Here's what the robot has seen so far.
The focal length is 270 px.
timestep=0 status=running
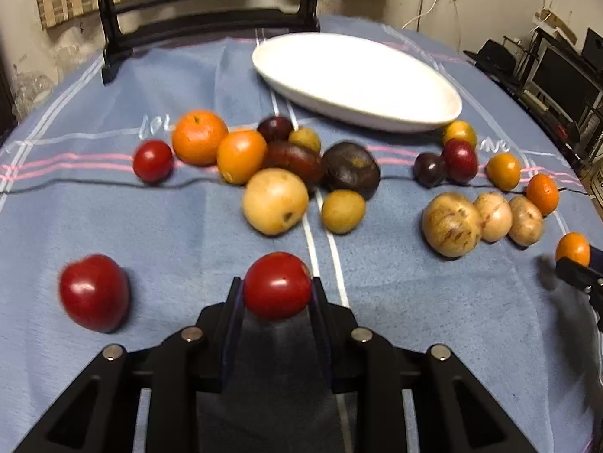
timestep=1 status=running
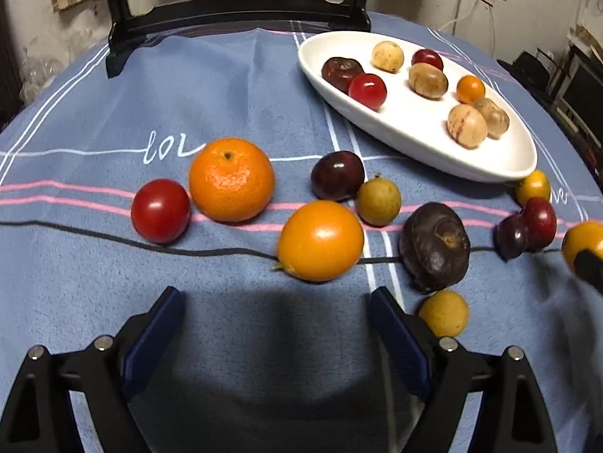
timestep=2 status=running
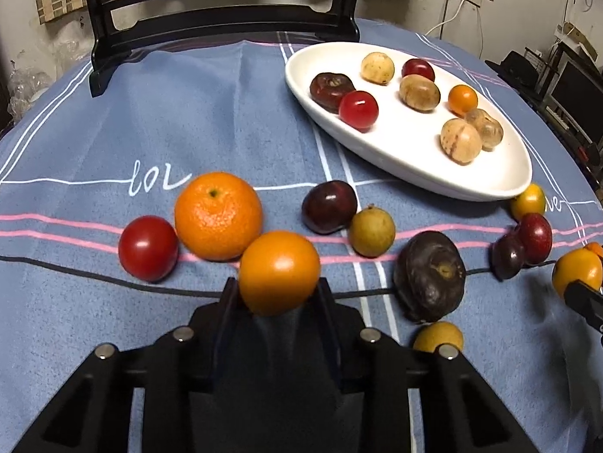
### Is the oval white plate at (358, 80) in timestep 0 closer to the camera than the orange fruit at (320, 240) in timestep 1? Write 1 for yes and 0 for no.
0

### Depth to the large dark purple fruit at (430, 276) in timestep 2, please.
11.0 cm

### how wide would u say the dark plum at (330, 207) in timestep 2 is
3.1 cm

